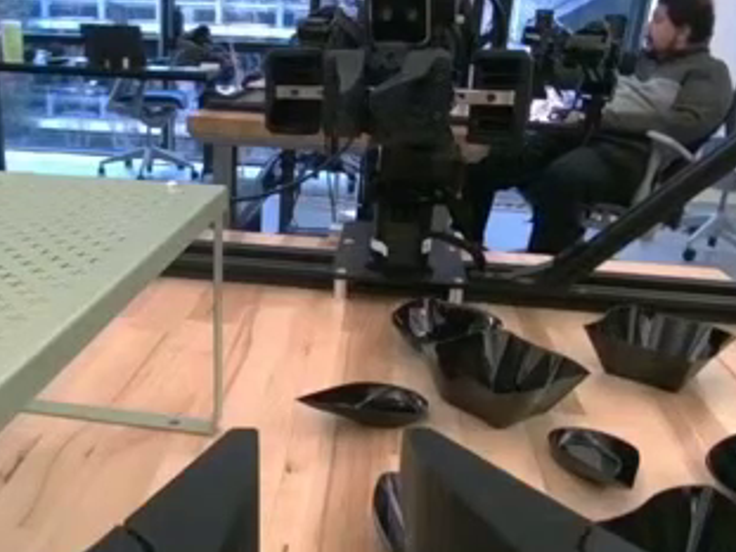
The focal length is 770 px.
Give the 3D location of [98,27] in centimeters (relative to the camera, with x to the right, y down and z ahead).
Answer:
(-125.7, -115.4, 351.3)

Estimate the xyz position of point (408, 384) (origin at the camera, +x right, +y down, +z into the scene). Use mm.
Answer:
(27, 79, 558)

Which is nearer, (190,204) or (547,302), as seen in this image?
(190,204)

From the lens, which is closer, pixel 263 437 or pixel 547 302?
pixel 263 437

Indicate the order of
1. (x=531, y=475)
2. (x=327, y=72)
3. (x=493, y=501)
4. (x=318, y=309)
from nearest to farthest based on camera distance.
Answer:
(x=493, y=501) < (x=531, y=475) < (x=327, y=72) < (x=318, y=309)

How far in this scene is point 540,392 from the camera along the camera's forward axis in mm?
508

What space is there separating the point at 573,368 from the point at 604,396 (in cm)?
5.6

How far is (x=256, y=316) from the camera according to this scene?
66.2 centimetres

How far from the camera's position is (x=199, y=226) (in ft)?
1.238

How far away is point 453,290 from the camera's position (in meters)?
0.733

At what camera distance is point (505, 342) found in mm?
577

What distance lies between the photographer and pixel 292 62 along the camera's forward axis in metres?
0.563

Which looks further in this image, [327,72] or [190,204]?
[327,72]

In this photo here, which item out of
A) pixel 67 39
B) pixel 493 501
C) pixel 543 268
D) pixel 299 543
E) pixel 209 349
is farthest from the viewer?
pixel 67 39

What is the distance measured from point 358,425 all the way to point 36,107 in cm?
367.3

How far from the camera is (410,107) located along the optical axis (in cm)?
51.3

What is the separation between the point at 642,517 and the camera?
374 millimetres

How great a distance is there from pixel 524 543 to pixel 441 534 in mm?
19

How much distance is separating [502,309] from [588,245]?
0.100m

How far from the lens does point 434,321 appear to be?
2.062 ft

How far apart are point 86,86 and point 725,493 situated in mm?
3757

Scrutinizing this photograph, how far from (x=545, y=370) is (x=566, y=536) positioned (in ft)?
1.599

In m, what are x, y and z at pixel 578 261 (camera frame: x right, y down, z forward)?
(0.193, -0.011, 0.752)
